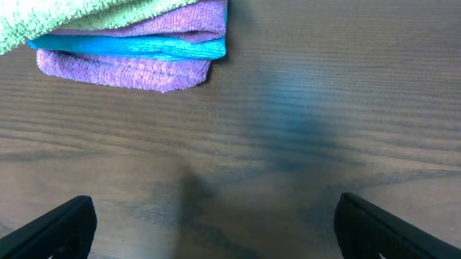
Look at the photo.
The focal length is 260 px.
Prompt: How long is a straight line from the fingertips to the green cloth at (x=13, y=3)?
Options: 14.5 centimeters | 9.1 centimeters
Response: 14.5 centimeters

